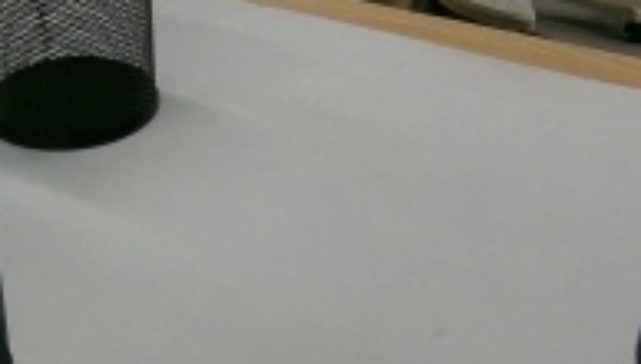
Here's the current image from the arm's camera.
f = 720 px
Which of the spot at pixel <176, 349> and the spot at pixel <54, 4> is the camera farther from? spot at pixel <54, 4>
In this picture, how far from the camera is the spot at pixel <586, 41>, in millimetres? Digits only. 2016
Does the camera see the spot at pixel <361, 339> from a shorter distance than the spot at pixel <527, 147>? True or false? True
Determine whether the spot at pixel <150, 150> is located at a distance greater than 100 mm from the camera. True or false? True
